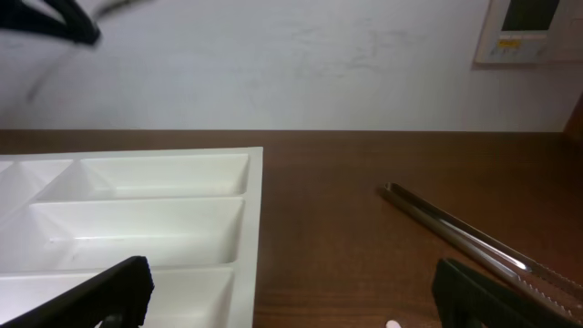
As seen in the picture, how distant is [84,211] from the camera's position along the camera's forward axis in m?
0.332

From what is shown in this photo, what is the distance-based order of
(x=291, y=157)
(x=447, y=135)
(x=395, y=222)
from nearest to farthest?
(x=395, y=222) < (x=291, y=157) < (x=447, y=135)

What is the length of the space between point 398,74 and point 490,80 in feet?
0.598

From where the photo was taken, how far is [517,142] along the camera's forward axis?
58.3 cm

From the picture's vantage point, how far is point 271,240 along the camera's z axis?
0.345 metres

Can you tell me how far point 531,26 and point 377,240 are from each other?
49.4 cm

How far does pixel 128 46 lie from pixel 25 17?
338 millimetres

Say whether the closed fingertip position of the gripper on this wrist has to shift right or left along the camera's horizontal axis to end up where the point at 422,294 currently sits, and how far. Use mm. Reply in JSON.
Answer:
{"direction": "right", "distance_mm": 128}

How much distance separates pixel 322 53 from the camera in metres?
0.556

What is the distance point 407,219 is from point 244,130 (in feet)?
1.249

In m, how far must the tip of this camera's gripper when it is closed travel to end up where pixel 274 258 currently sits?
0.237

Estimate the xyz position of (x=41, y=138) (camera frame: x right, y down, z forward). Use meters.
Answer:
(-0.503, -0.050, 0.595)

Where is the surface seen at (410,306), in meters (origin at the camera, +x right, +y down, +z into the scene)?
(0.112, 0.133, 0.271)

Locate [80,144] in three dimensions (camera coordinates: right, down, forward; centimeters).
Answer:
(-40.6, -3.6, 57.1)

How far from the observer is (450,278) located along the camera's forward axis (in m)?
0.084

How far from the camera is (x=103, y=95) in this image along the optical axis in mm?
603

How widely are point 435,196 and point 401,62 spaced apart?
276mm

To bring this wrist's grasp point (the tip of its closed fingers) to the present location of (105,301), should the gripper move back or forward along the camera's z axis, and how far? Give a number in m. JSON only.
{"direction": "back", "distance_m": 0.022}

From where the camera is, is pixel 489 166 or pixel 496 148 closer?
pixel 489 166

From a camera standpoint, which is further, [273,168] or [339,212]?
[273,168]

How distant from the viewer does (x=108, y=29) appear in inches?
21.30

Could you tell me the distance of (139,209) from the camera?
1.097ft

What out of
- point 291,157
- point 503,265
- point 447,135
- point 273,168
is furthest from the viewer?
point 447,135

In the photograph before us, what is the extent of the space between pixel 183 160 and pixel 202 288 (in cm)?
22.0

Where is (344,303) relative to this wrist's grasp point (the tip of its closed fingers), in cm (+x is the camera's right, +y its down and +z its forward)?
(5.2, 9.6, 17.8)

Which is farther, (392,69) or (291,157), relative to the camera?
(392,69)

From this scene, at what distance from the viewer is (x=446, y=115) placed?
0.611 meters
